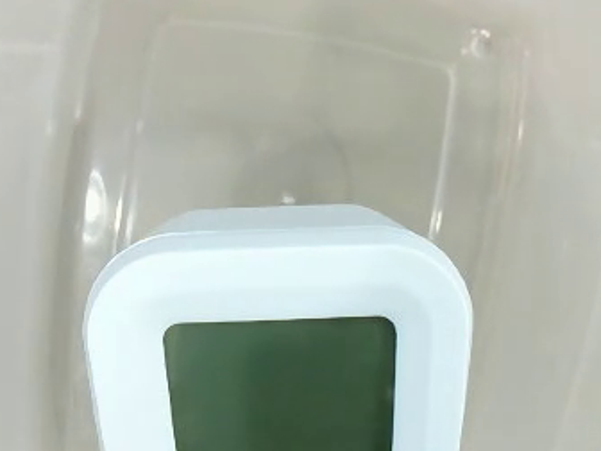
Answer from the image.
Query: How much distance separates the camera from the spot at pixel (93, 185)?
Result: 23.8 centimetres
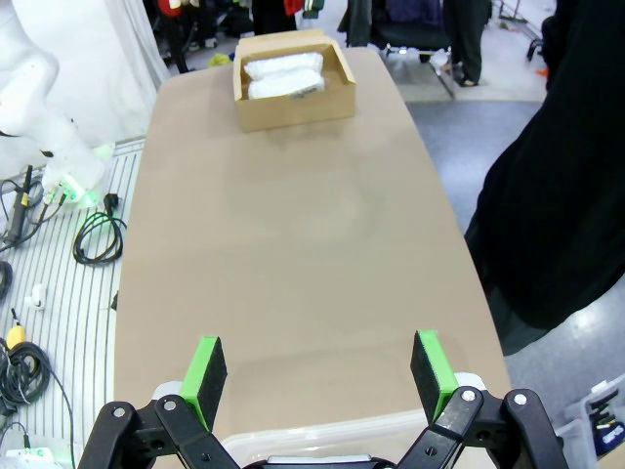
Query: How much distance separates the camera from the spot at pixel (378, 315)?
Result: 51.0 centimetres
